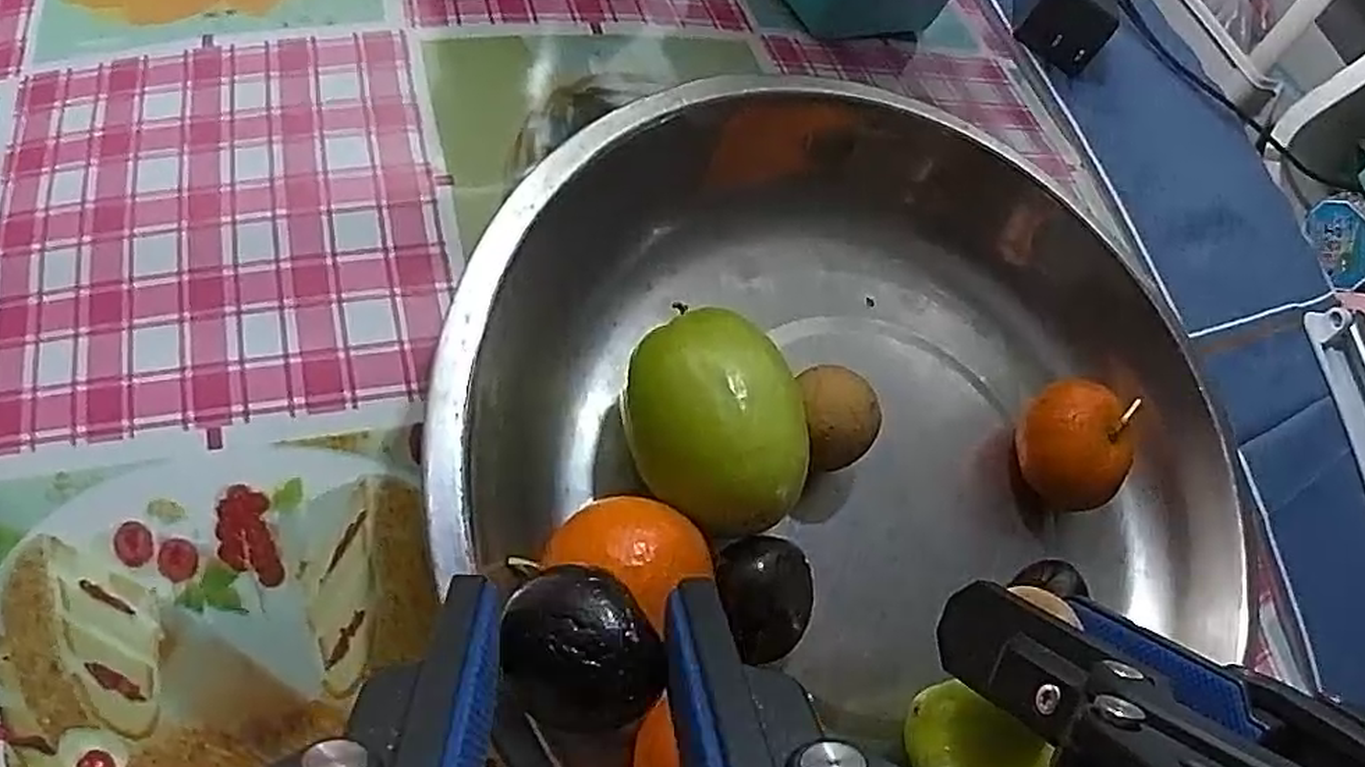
Input: To pick up the dark round plum, how wide is it across?
Output: About 0.018 m
Input: Give me the depth of the dark round plum.
Output: About 0.110 m
